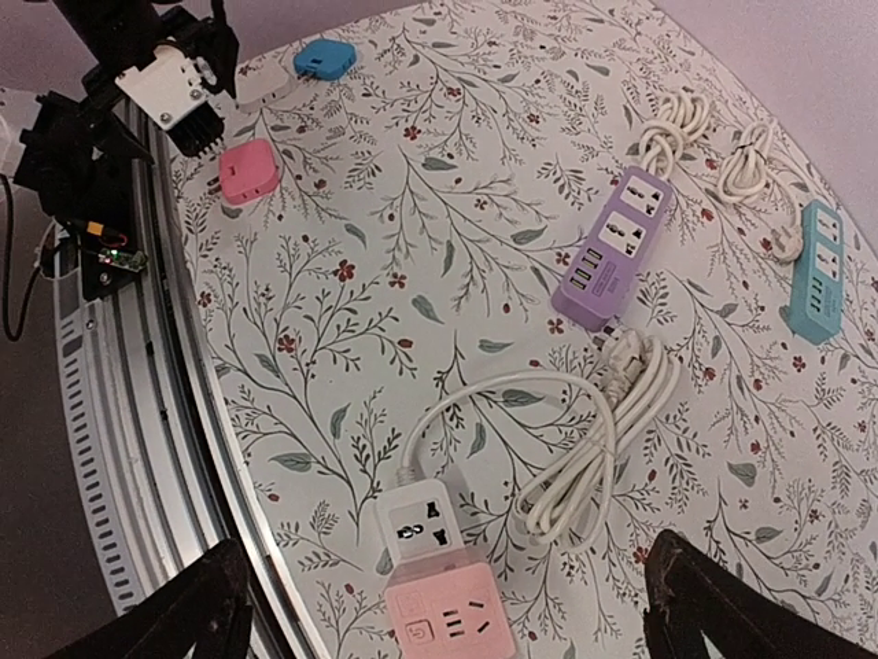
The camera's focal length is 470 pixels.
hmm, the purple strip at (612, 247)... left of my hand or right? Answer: right
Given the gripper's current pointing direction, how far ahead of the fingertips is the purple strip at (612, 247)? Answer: 28.6 cm
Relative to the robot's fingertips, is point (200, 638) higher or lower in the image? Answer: lower
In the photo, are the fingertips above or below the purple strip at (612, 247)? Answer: below
